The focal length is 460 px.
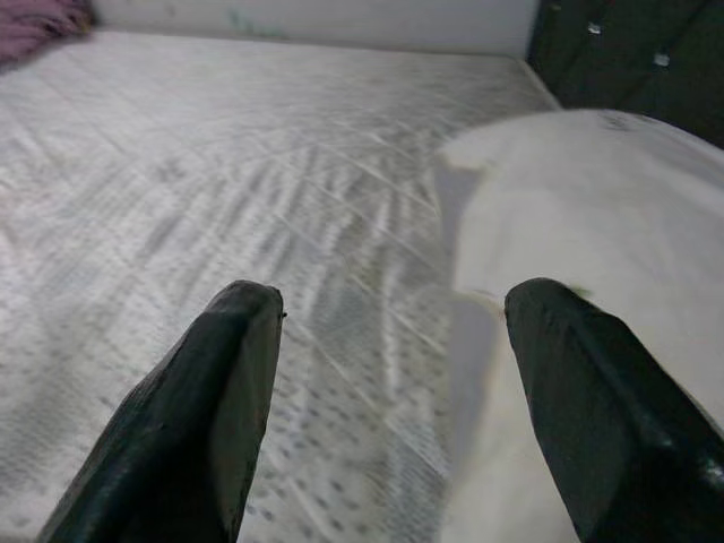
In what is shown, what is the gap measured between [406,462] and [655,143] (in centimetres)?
36.7

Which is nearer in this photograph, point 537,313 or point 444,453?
point 537,313

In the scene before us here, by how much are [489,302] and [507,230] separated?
0.08 meters

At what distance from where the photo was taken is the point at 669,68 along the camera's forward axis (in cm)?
62.9

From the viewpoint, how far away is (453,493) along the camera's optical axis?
10.91 inches

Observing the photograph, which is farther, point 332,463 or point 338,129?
point 338,129

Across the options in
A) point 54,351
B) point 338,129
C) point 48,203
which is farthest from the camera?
point 338,129

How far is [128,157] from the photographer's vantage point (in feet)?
2.43

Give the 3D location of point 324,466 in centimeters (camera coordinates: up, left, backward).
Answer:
(-15.5, 3.0, -35.4)

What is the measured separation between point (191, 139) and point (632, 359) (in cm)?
83.7

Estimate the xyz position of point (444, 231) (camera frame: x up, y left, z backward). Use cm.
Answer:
(3.9, -9.4, -53.0)

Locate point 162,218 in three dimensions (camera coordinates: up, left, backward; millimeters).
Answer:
(62, 265, -608)

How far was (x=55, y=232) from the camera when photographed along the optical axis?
1.896 ft

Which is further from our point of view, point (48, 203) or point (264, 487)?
point (48, 203)

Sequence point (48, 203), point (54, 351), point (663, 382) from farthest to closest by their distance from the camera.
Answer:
1. point (48, 203)
2. point (54, 351)
3. point (663, 382)

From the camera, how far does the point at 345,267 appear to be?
0.55 m

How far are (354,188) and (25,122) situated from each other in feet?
2.06

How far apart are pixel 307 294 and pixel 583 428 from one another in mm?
446

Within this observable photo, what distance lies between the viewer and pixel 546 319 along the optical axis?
0.09 metres

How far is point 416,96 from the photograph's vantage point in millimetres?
1009

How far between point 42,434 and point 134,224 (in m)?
0.30

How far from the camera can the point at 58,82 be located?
3.266ft

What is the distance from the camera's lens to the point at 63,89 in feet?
3.15
